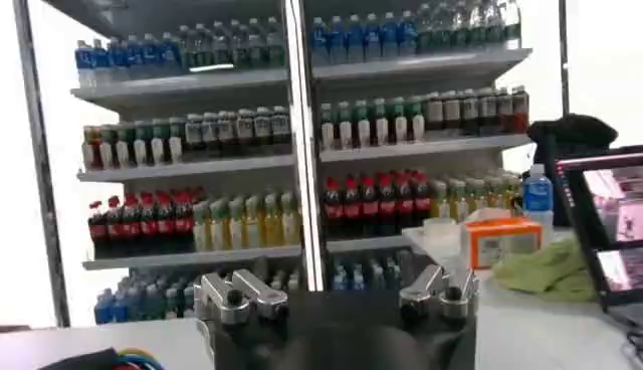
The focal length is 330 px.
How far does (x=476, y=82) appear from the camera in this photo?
162.1cm

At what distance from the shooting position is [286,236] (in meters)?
1.332

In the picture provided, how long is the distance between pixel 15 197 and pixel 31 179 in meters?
0.153

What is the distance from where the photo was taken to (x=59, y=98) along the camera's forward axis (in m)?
1.301

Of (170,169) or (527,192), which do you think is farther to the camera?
(170,169)

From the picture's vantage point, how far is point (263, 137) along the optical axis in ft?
4.437

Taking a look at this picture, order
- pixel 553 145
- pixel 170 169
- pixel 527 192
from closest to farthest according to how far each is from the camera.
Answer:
pixel 527 192
pixel 553 145
pixel 170 169

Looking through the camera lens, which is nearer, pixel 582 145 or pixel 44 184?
pixel 582 145

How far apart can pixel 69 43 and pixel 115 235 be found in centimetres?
82.8

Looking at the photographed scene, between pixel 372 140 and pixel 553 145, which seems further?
pixel 372 140

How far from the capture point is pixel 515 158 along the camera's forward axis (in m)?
1.647

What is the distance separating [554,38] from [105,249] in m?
2.389

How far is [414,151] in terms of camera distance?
4.315 feet

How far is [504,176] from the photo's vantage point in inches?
54.14

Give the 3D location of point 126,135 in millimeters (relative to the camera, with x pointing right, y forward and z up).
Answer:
(-822, 1362, 231)

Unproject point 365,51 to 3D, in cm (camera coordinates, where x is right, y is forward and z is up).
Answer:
(16.4, 136.7, 57.4)

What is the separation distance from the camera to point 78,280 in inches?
52.59

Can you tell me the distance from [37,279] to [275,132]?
1.898m

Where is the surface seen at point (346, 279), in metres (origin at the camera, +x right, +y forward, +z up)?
(0.086, 1.385, -0.364)

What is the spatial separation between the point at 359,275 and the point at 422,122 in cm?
67.0

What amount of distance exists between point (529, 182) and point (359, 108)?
714 mm

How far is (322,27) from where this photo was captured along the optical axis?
132.4 centimetres

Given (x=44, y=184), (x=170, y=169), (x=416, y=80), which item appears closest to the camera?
(x=170, y=169)
